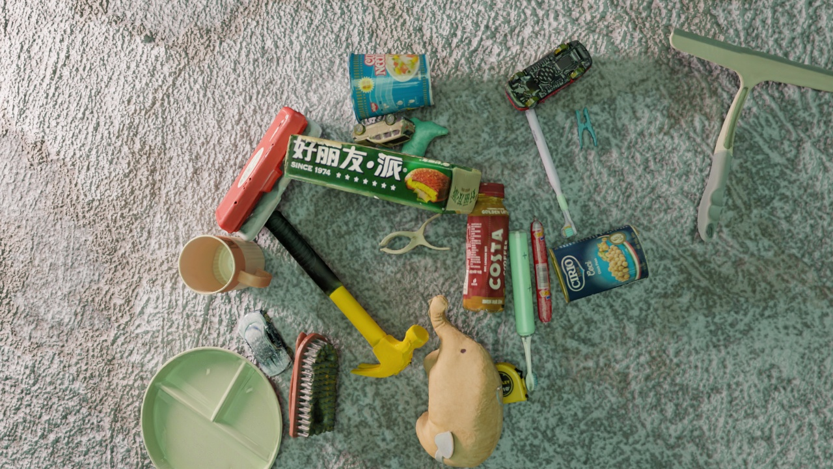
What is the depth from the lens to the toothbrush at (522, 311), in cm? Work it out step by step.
Edge pixels: (517, 230), (531, 392)
True span across the view: about 22.4 cm
Apparent span = sqrt((531 - 517)^2 + (392 - 230)^2) = 163 px
Focal length: about 600 px
Depth = focal length * true span / apparent span = 600 * 22.4 / 163 = 82.5 cm
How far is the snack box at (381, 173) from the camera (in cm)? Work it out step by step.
Edge pixels: (286, 152), (476, 194)
True span across the view: about 26.0 cm
Apparent span = sqrt((476 - 286)^2 + (194 - 152)^2) = 195 px
Depth = focal length * true span / apparent span = 600 * 26.0 / 195 = 80.0 cm
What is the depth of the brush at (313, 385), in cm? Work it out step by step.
Edge pixels: (316, 333), (311, 435)
True span across the view: about 14.8 cm
Apparent span = sqrt((316 - 311)^2 + (435 - 333)^2) = 102 px
Depth = focal length * true span / apparent span = 600 * 14.8 / 102 = 87.1 cm
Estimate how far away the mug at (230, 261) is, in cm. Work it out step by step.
Edge pixels: (178, 268), (264, 257)
True span across the view: about 12.5 cm
Apparent span = sqrt((264 - 178)^2 + (268 - 257)^2) = 87 px
Depth = focal length * true span / apparent span = 600 * 12.5 / 87 = 86.2 cm
